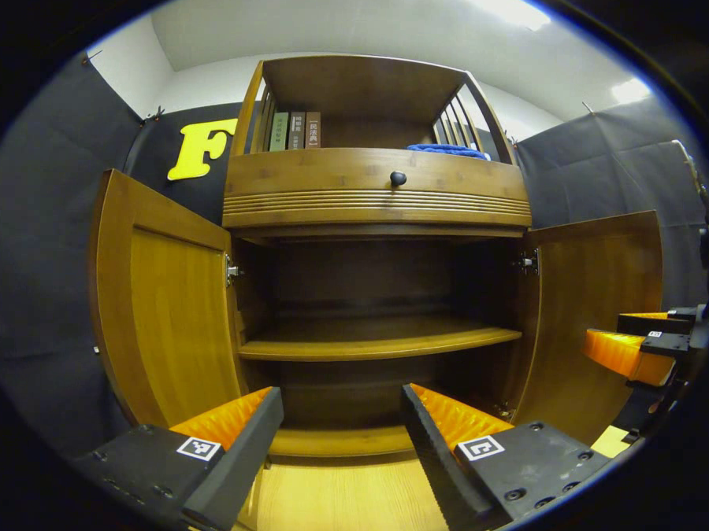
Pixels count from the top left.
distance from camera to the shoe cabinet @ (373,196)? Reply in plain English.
Estimated at 38.7 cm.
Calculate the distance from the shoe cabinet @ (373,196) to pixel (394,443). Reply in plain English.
Estimated: 58.2 cm.
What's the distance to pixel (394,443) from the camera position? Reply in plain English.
It's about 42.8 cm away.
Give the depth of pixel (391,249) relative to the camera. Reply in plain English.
73.7 cm from the camera.
